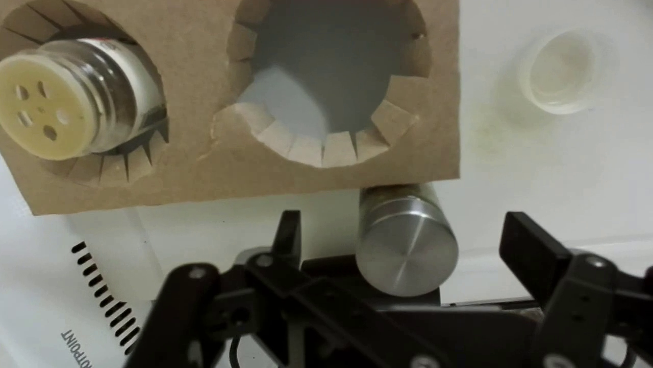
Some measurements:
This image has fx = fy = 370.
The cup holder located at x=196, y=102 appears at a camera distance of 161 millimeters.
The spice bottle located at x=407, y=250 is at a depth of 163 millimeters.
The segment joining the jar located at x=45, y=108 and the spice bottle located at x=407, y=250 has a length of 151 millimeters.
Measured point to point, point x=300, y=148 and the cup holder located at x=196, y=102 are 49 millimeters apart.
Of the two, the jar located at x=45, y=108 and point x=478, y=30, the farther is point x=478, y=30.
